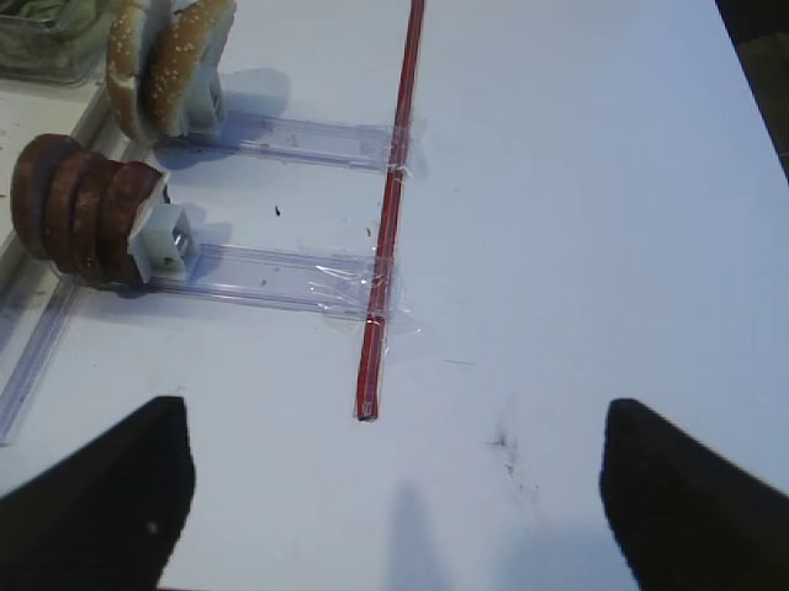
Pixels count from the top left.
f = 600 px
Project the fingertip-to-white block near x=162, y=241 vector onto the approach axis: how long is it? Answer: 19.0 cm.
I'm trying to aim at the patties near x=80, y=203 — tell me the sideways and up/down shift. Answer: Left by 14.8 cm and up by 0.1 cm.
quick check: the white block near x=162, y=241 left or right of the tool tip Answer: Left.
Along the approach direction, how far must the gripper still advance to reach the patties near x=80, y=203? Answer: 18.0 cm.
